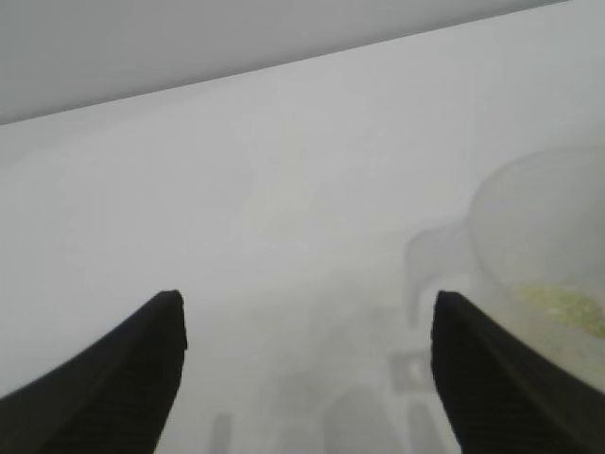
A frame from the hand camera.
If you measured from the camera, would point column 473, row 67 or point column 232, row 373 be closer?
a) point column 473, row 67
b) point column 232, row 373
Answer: b
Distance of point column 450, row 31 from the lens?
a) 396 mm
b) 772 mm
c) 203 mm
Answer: a
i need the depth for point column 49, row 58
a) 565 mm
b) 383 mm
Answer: b
